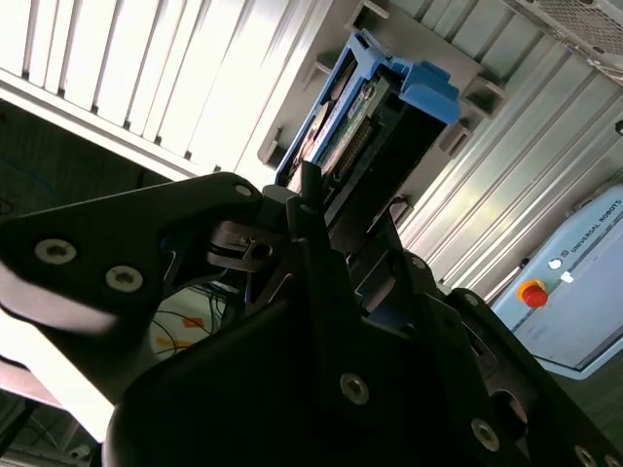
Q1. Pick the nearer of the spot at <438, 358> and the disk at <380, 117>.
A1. the spot at <438, 358>

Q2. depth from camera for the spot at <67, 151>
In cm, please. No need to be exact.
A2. 137 centimeters

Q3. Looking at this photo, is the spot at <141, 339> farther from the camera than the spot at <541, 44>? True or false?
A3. false

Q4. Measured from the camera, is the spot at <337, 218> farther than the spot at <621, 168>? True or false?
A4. false

